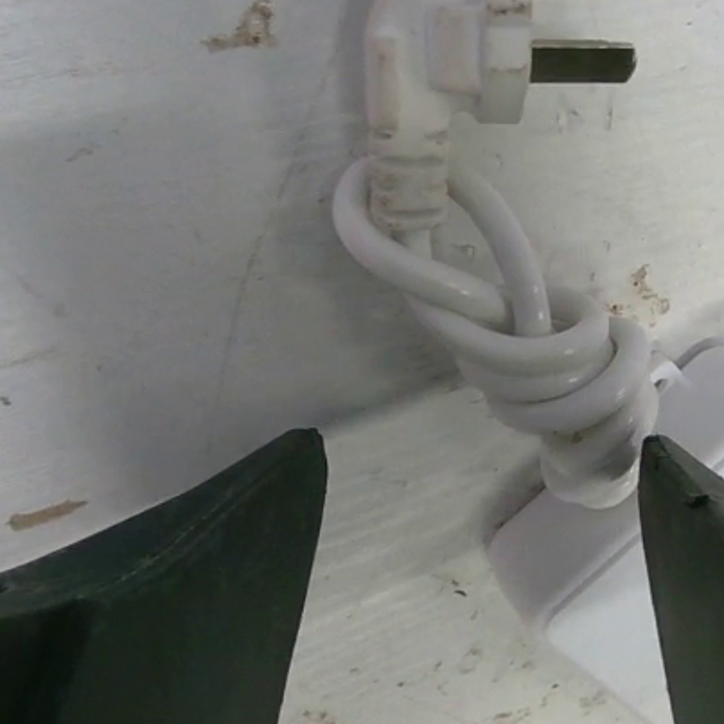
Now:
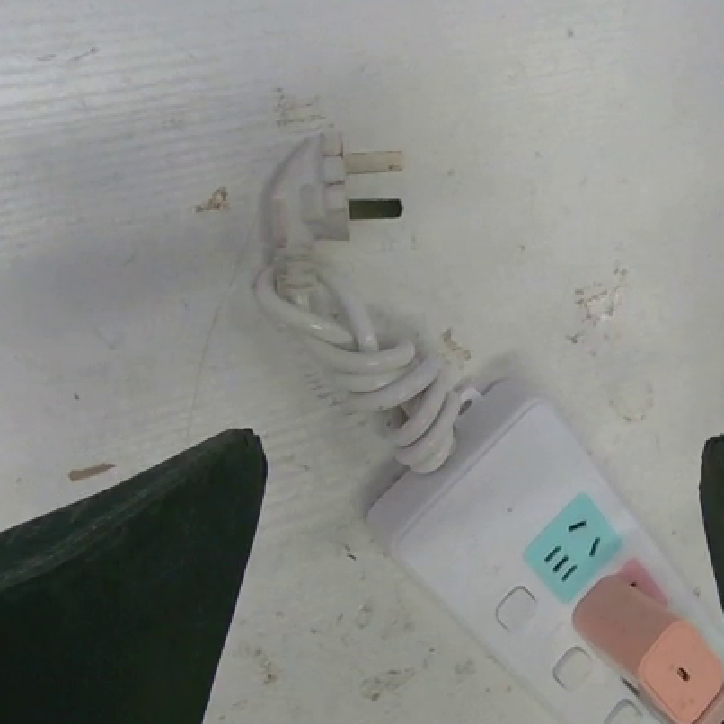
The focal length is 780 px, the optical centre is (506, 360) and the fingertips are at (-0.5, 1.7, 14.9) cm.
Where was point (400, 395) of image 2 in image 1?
[581, 414]
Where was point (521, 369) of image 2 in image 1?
out of view
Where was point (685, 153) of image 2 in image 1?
out of view
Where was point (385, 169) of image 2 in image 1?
out of view
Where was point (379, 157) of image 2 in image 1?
out of view
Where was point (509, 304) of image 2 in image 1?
out of view
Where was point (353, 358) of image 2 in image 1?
[505, 345]
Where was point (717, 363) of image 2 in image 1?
out of view
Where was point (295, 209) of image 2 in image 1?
[417, 60]
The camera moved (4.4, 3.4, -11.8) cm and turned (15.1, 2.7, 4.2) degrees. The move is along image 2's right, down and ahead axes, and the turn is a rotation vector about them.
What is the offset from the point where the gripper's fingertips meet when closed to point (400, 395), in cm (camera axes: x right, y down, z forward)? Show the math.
Same point in image 1: (581, 414)
Lens distortion: small
Without the rotation = (581, 414) rotated by (-15.1, -2.7, -4.2) degrees = (559, 624)
Shift in y = 624 - 395 = 229 px
Pixels from centre = 624 - 360 = 264 px
Depth = (focal length * move down - pixels from centre * move ahead) / shift = (780 * 3.4 - 264 * (-11.8)) / 229 = (2652 - (-3115.2)) / 229 = 5767.2 / 229 = 25.2 cm
Right of the camera = (x - centre x) * depth / focal length = (400 - 506) * 25.2 / 780 = -3.4 cm
Down from the camera = (y - centre y) * depth / focal length = (395 - 360) * 25.2 / 780 = 1.1 cm
Offset = (right, down, depth) - fingertips = (-3.4, 1.1, 25.2) - (-0.5, 1.7, 14.9) = (-2.9, -0.6, 10.3) cm
Would closing now pinch that exact spot? no
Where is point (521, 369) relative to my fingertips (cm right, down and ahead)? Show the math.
Same point in image 1: out of view, so can't triangulate
Depth by eye ≈ 30.9 cm
Right of the camera = (x - centre x) * depth / focal length = (521 - 506) * 30.9 / 780 = 0.6 cm
Down from the camera = (y - centre y) * depth / focal length = (369 - 360) * 30.9 / 780 = 0.4 cm
Offset = (right, down, depth) - fingertips = (0.6, 0.4, 30.9) - (-0.5, 1.7, 14.9) = (1.1, -1.3, 16.0) cm
Would closing now pinch that exact spot? no
